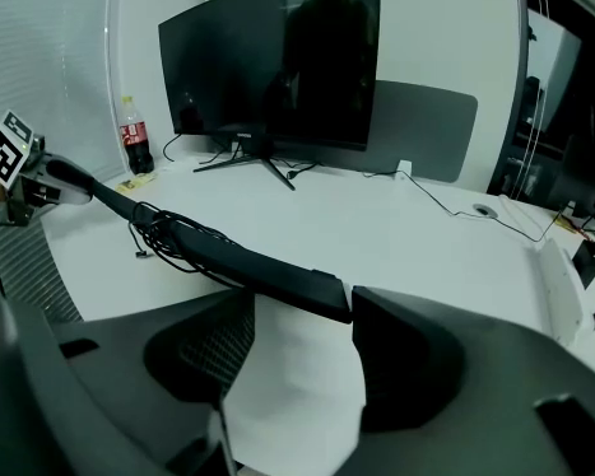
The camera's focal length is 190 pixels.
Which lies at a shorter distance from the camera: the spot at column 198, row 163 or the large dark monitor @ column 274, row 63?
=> The large dark monitor @ column 274, row 63 is closer to the camera.
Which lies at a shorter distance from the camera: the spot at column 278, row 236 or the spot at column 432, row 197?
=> The spot at column 278, row 236 is closer to the camera.
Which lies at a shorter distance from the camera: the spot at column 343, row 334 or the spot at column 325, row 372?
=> The spot at column 325, row 372 is closer to the camera.
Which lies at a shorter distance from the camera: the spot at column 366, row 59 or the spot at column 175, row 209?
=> The spot at column 366, row 59 is closer to the camera.
